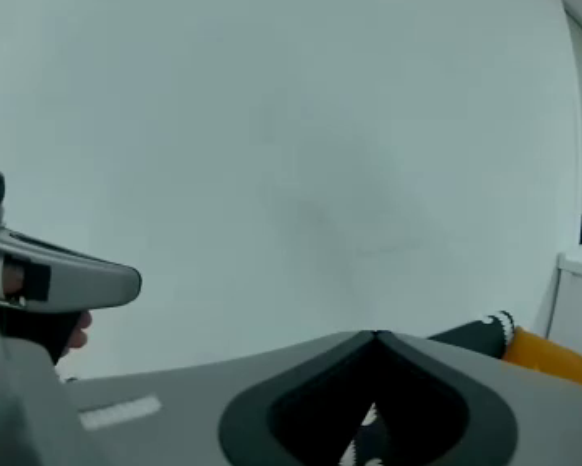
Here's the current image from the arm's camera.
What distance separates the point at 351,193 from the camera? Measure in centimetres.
~54.1 centimetres
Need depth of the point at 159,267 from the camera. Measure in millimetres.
~534 millimetres
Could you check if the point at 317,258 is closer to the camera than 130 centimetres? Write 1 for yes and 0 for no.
1
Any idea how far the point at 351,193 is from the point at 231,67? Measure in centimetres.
~38.1 centimetres
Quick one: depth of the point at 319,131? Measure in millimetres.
~514 millimetres
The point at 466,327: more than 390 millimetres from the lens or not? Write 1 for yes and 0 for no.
1
